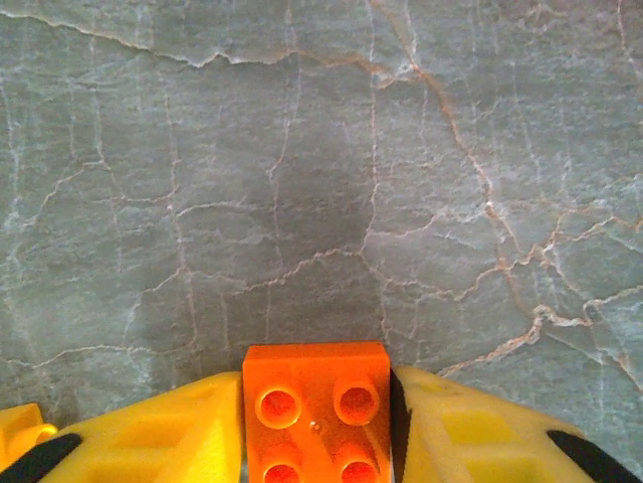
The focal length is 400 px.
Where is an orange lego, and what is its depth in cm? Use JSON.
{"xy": [317, 428], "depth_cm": 8.5}
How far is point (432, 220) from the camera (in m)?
0.091
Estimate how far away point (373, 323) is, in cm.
9.3
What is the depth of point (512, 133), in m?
0.089
